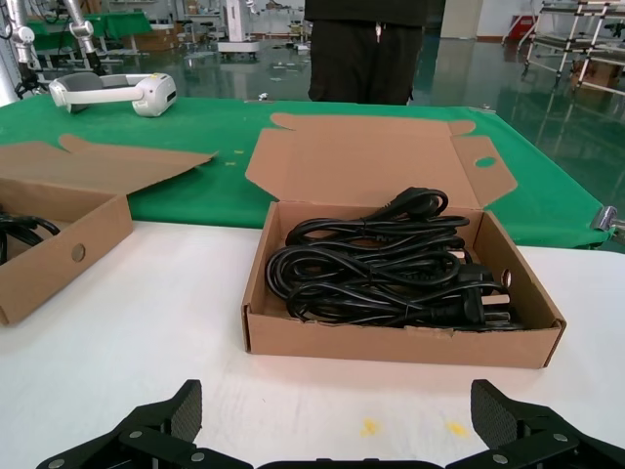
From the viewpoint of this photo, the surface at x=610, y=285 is 39.6 centimeters away.
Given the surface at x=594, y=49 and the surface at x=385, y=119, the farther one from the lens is the surface at x=594, y=49.
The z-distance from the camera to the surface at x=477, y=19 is 564.5 centimeters.
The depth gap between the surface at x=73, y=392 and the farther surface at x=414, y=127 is 29.1 centimeters.
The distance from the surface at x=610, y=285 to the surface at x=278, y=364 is 35.4 centimeters.
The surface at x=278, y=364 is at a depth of 30.9 centimeters.
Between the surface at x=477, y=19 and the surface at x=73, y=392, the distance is 684.3 centimeters.
